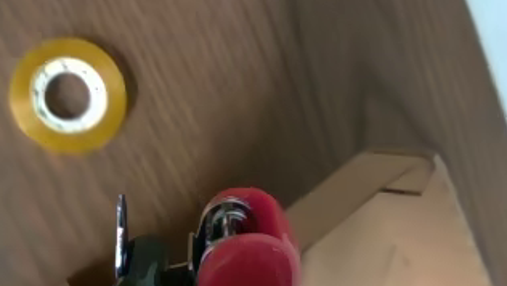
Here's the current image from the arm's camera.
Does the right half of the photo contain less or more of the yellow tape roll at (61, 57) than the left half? less
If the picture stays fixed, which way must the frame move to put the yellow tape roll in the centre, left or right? left
